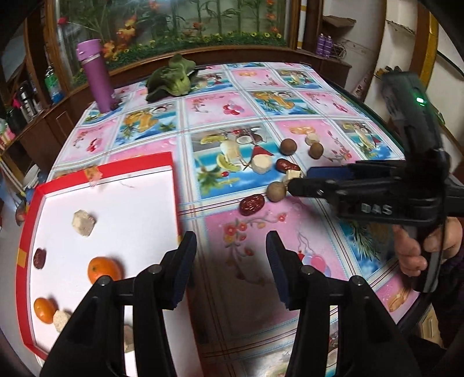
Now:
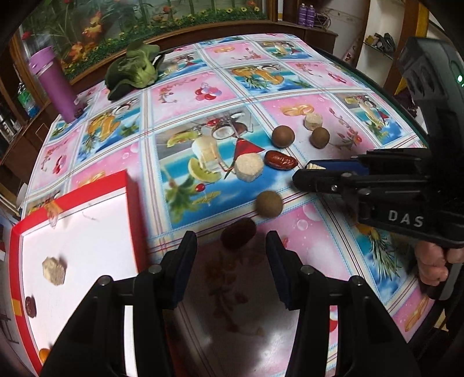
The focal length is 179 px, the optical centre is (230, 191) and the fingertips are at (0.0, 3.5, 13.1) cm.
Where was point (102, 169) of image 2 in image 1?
[142, 152]
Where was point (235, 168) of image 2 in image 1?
[252, 164]
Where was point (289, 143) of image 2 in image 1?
[292, 152]
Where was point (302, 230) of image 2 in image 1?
[298, 210]
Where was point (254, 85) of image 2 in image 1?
[270, 107]
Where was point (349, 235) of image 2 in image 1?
[334, 220]
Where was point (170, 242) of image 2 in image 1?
[199, 207]
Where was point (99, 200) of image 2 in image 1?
[140, 173]
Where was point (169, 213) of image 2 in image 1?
[199, 188]
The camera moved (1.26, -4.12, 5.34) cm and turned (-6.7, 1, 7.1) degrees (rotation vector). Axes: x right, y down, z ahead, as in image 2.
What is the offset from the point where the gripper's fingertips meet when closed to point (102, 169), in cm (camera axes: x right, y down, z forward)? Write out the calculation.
In image 1: (142, 152)
Lens distortion: too large to triangulate
Estimated depth ≈ 17.8 cm
Right of the camera ≈ -15.7 cm
Down from the camera ≈ -2.7 cm
Offset = (right, down, depth) − fingertips = (-15.7, -2.7, 17.8) − (0.0, 3.5, 13.1) = (-15.7, -6.2, 4.7) cm
If I closed now, would that point be between the fingertips? no
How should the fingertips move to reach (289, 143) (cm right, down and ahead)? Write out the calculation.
In image 1: (292, 152)
Lens distortion: small
Without the rotation = (292, 152) rotated by (6.7, -1, -7.1) degrees = (284, 122)
Disparity in y = 122 − 143 = -21 px
Pixels from centre = 122 − 191 = -69 px
Depth = (focal length × move down − pixels from centre × move ahead) / disparity = (179 × (-4.12) − (-69) × 5.34) / (-21) = (-737.48 − (-368.46)) / (-21) = -369.02 / (-21) = 17.6 cm
Right of the camera ≈ 6.3 cm
Down from the camera ≈ -5.0 cm
Offset = (right, down, depth) − fingertips = (6.3, -5.0, 17.6) − (0.0, 3.5, 13.1) = (6.3, -8.5, 4.5) cm
If I closed now, would that point be between the fingertips? no
